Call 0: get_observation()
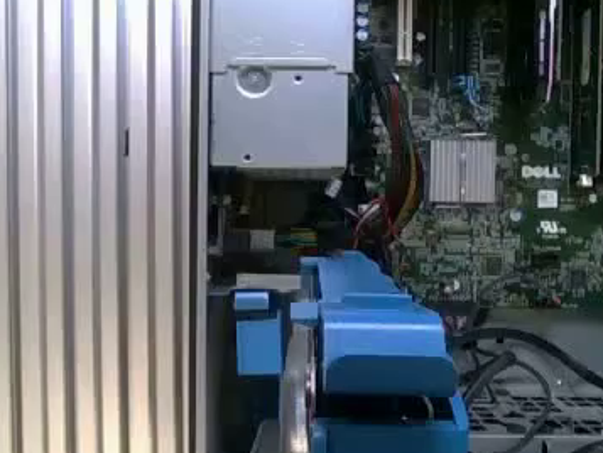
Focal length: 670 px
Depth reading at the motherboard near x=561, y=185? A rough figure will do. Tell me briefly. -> 46 cm.
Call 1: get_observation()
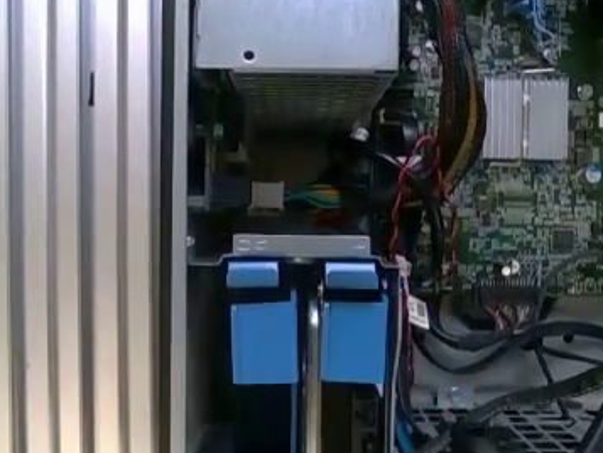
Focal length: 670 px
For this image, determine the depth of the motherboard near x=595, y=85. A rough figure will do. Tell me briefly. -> Looks like 36 cm.
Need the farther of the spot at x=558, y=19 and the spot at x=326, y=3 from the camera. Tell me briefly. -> The more distant is the spot at x=558, y=19.
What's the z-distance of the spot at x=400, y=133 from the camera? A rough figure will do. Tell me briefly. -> Its depth is about 33 cm.
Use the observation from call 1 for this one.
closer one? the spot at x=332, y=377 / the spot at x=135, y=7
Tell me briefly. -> The spot at x=332, y=377 is in front.
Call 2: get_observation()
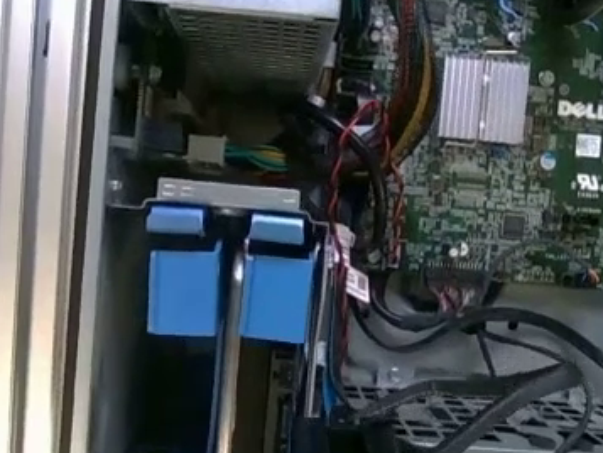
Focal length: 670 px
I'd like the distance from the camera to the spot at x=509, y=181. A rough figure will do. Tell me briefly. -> 35 cm from the camera.
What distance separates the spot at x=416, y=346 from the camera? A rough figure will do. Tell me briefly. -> 36 cm from the camera.
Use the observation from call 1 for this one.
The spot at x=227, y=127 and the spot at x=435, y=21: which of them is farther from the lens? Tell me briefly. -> It's the spot at x=435, y=21.
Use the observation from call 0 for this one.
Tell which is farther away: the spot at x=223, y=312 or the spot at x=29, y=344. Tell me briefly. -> The spot at x=29, y=344, I'd say.
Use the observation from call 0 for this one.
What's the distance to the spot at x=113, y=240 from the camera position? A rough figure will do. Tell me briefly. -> About 47 cm from the camera.
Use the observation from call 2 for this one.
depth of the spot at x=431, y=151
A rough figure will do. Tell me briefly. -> Roughly 35 cm.
